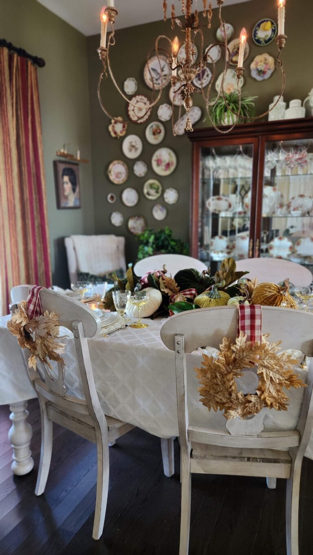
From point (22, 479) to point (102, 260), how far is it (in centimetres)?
212

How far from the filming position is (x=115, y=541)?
1.26 metres

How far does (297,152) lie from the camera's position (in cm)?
279

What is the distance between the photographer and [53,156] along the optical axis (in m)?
3.21

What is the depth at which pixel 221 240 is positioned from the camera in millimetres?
3102

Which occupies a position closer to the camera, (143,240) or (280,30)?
(280,30)

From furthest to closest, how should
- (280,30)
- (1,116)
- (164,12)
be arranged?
(1,116), (164,12), (280,30)

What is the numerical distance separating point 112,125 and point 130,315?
2.80 metres

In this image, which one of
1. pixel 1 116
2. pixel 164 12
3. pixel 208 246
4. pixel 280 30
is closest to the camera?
pixel 280 30

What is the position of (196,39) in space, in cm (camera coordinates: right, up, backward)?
(35, 210, -316)

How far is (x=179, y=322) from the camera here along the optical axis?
89 centimetres

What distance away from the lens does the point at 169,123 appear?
337 centimetres

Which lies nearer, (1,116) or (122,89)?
(1,116)

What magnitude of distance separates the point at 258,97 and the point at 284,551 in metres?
3.06

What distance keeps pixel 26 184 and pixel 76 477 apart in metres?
2.12

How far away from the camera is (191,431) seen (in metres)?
1.06

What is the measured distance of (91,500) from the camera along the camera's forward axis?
1446mm

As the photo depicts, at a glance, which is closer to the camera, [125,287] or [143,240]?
[125,287]

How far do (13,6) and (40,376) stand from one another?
2.76 m

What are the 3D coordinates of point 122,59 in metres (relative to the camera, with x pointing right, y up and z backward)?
(-0.33, 2.10, -3.46)

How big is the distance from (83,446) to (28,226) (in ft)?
5.80

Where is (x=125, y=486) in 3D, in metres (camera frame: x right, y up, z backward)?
(-0.13, -0.88, -1.52)

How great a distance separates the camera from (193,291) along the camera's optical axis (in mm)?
1344
